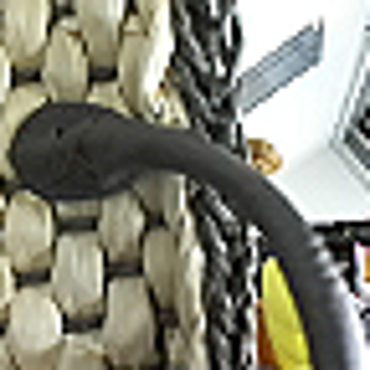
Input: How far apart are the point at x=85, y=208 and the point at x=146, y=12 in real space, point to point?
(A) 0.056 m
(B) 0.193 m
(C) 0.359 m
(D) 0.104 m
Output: (A)
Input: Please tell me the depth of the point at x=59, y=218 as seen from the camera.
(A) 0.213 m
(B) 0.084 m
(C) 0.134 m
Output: (C)
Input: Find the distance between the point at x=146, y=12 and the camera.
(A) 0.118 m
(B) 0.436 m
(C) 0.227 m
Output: (A)
